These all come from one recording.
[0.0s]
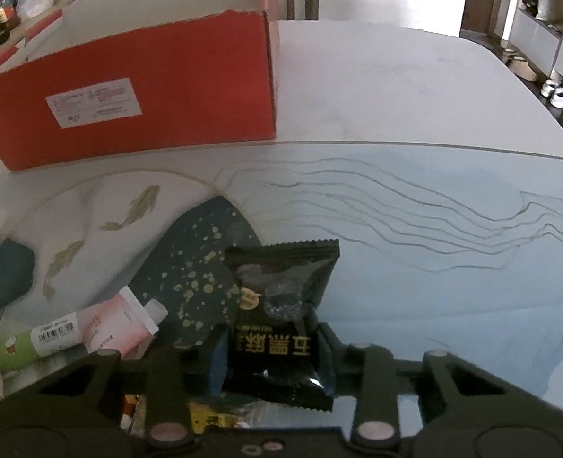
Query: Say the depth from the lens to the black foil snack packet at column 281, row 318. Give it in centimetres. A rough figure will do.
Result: 13
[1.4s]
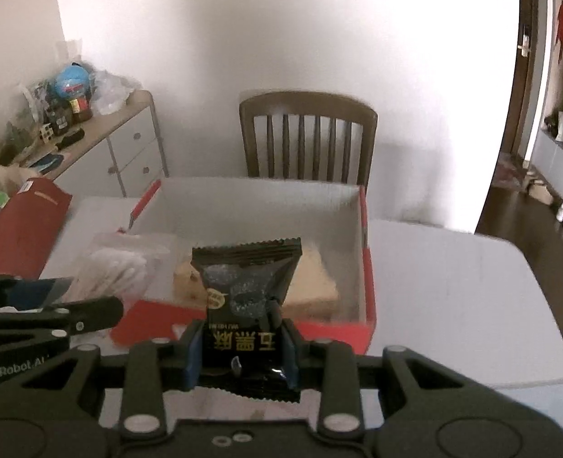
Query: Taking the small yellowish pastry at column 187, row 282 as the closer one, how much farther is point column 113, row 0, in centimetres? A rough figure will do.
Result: 50
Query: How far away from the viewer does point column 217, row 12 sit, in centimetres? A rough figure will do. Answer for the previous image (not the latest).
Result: 36
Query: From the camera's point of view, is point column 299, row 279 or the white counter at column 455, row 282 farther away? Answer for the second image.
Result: white counter at column 455, row 282
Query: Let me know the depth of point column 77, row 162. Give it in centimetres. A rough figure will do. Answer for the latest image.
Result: 76
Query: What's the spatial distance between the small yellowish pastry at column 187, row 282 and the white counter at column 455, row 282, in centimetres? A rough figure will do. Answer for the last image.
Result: 36
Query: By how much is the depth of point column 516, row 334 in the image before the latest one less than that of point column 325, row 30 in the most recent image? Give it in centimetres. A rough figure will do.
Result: 76
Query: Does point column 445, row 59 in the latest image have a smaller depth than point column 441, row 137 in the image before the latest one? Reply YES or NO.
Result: NO.
